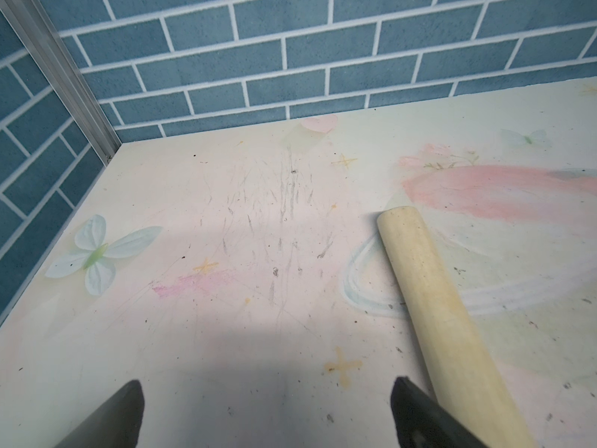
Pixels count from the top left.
Q1. Is point [344, 43] more distant from the camera than 700mm?
A1. Nope.

Q2. Next, the distance between point [169, 356] and point [2, 140]. Answer in millimeters. Reply in plain English.
A2. About 338mm.

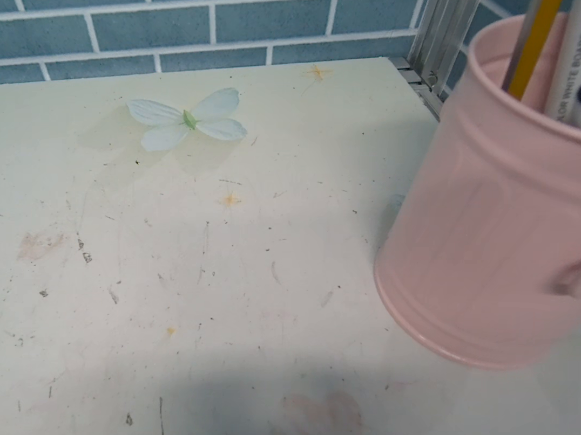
Q3. Is point [511, 310] more distant from the camera than 80mm?
A3. Yep.

Q4. Next, the distance between point [511, 310] and point [189, 375]. Answer in millimeters. Reply in plain English.
A4. About 142mm.

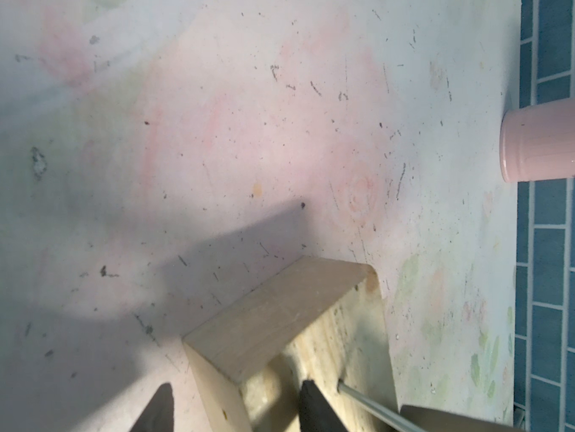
Q5. Is point [93, 356] more distant from the camera than 50mm?
A5. Yep.

Q6. Next, the distance between point [480, 266] and point [119, 112]. Answer in millimeters. Reply in plain English.
A6. About 424mm.

